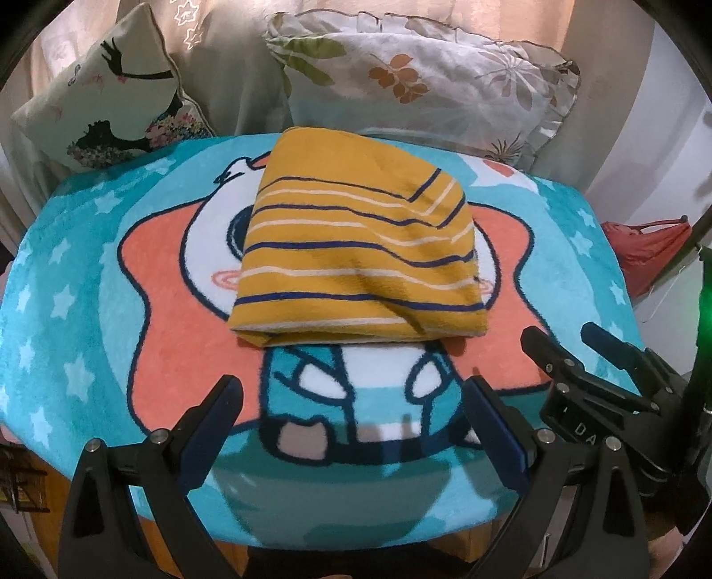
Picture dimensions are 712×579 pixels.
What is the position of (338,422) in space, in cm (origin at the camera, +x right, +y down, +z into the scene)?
(-1.0, 9.5, 19.4)

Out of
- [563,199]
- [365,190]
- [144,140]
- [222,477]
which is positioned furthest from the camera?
[563,199]

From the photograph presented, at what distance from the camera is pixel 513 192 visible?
1.152ft

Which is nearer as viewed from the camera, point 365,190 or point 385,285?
point 385,285

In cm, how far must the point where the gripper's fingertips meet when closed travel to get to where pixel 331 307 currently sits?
7.1

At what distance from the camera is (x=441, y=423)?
20.1 cm

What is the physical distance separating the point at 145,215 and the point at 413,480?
412 millimetres

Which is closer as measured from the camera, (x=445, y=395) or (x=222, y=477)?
(x=222, y=477)

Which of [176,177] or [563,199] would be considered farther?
[563,199]

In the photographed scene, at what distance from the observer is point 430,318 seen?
0.190m

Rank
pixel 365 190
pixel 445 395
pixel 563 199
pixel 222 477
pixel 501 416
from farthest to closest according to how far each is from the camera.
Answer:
pixel 563 199 > pixel 365 190 > pixel 445 395 > pixel 222 477 > pixel 501 416

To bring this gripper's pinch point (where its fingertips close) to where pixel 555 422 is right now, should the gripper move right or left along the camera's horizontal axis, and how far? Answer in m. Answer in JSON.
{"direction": "right", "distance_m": 0.096}

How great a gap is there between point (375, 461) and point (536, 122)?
0.526 meters

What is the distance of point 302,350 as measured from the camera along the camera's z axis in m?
0.218

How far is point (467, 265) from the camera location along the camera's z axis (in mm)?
210

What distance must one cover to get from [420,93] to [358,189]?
0.687ft

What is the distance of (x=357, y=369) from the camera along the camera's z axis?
0.216m

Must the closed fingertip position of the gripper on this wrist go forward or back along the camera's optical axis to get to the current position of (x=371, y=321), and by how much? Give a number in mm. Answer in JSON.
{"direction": "forward", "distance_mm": 68}

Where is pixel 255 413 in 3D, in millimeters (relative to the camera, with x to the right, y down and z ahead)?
(-75, 89, 190)

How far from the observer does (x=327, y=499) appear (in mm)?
164

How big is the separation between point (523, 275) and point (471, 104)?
0.259 m

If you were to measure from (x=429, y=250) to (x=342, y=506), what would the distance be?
0.212 m

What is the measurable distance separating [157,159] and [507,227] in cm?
53.8

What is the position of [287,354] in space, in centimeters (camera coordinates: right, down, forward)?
(-5.3, 4.6, 21.5)

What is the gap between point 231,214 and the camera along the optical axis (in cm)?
27.4

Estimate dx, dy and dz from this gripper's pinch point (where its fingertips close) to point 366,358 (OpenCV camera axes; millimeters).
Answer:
(12, 15, 90)

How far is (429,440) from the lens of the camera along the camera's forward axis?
194 millimetres
